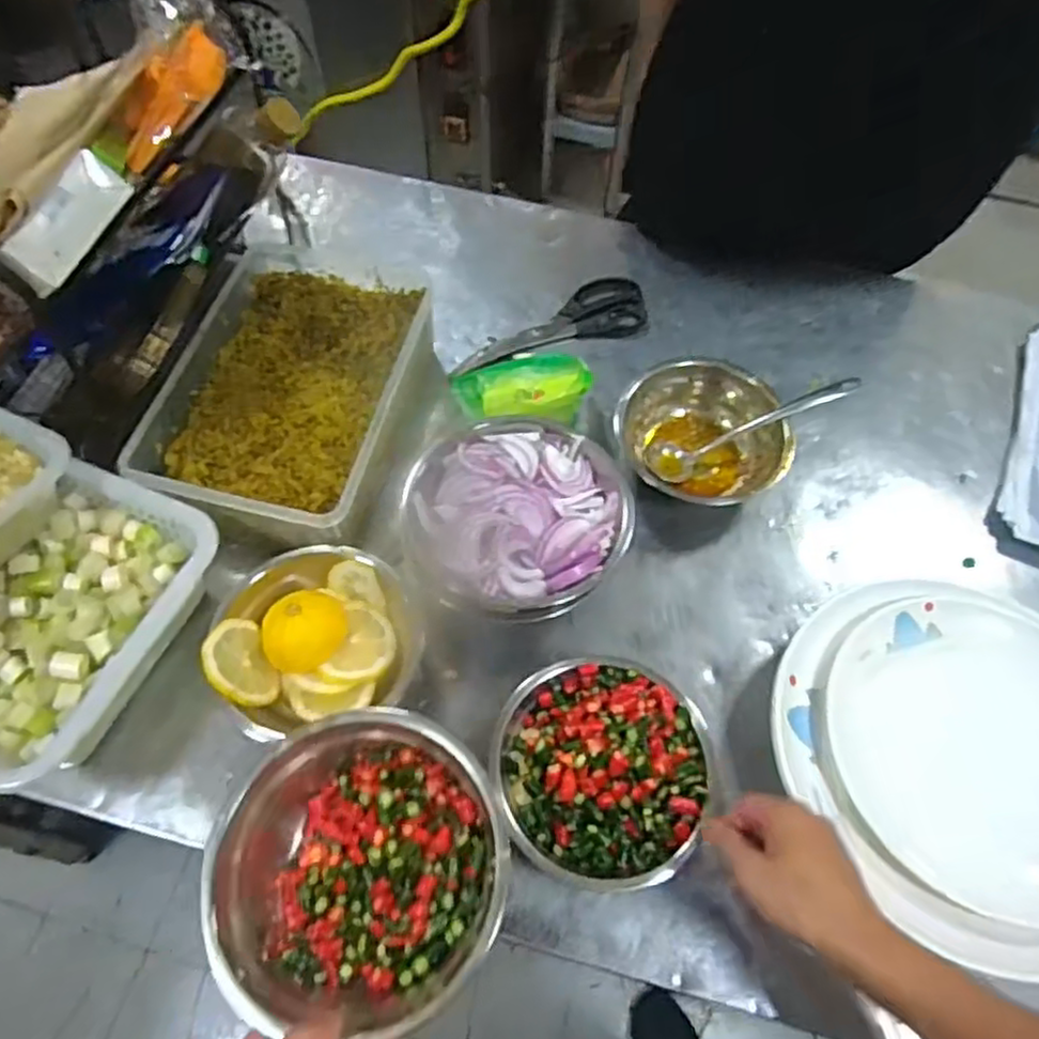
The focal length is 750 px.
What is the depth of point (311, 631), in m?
0.590
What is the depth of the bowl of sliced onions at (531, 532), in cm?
66.0
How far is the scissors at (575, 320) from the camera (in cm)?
82.3
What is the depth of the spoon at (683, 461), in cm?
73.2
